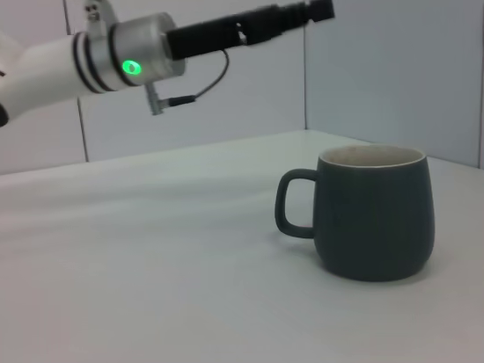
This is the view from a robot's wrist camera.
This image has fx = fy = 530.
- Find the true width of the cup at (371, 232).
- 12.8cm
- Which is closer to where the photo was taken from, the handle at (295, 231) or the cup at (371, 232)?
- the cup
